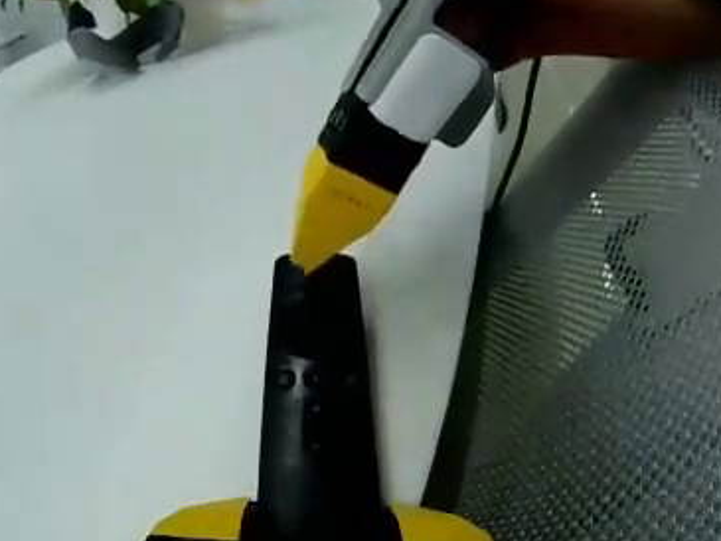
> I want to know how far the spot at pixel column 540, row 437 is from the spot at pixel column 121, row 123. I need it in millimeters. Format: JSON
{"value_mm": 402}
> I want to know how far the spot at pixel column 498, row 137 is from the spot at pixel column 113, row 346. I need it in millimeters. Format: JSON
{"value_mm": 311}
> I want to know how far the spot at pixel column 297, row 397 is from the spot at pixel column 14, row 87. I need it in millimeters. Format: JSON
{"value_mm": 773}
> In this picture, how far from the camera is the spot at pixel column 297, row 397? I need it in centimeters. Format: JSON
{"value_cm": 12.9}
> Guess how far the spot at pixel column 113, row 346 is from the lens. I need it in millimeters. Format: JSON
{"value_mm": 161}
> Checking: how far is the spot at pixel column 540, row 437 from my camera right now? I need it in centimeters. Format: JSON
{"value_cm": 13.6}
